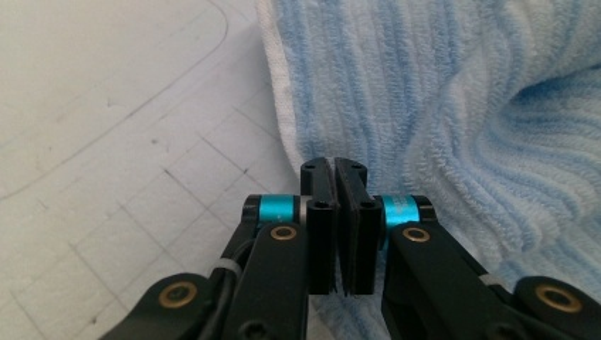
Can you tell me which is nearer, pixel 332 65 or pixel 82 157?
pixel 332 65

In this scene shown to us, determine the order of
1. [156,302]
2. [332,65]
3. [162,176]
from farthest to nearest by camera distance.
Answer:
[162,176], [332,65], [156,302]

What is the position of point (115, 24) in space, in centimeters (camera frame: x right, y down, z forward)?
(-9.5, -7.5, 15.6)

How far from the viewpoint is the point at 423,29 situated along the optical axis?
9.2cm

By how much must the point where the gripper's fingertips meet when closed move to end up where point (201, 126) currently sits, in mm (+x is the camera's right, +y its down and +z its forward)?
(-51, -26, 17)

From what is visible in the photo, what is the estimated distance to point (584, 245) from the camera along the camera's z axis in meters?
0.10

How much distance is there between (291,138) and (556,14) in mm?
97

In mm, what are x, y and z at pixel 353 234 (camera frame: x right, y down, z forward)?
(13, 16, 75)

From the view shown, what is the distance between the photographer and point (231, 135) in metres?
0.13

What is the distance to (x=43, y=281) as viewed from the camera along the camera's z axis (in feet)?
0.33

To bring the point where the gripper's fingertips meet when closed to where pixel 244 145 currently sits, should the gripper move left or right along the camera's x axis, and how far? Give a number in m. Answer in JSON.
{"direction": "left", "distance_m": 0.033}

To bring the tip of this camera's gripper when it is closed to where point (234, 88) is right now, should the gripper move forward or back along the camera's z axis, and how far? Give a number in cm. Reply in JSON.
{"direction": "forward", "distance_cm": 2.7}

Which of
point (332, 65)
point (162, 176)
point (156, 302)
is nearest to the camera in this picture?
point (156, 302)

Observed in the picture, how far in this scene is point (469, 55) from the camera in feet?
0.30

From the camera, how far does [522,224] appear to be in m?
0.09

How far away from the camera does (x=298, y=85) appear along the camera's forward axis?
0.10 m

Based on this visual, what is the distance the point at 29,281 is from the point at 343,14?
5.23 inches

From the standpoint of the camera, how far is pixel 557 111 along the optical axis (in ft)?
0.35

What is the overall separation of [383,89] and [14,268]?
0.441ft

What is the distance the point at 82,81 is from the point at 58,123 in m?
0.02

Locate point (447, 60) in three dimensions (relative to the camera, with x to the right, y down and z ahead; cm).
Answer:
(4.4, -3.3, 9.3)

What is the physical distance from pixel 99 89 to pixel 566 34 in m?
0.18

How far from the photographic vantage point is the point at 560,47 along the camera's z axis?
0.306ft

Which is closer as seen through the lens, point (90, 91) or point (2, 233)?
point (2, 233)

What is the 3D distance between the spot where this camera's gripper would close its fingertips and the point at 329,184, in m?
0.03

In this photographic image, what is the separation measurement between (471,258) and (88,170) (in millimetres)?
132

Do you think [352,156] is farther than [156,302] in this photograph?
Yes
